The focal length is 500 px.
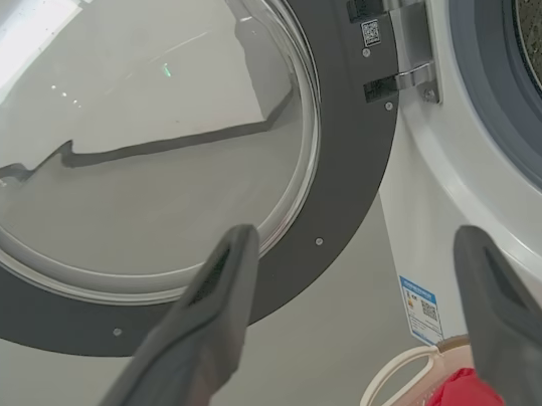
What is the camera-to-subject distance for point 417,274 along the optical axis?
1.937ft

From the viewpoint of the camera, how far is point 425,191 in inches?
19.60

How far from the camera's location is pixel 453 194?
474mm

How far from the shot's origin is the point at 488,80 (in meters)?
0.374

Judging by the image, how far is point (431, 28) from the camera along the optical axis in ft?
1.284

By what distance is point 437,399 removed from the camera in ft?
1.546

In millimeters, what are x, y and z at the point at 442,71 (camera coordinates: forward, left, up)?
(408, -149, 114)

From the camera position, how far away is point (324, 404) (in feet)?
2.168

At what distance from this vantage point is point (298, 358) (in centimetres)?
73.8

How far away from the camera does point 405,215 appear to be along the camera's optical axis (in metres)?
0.546
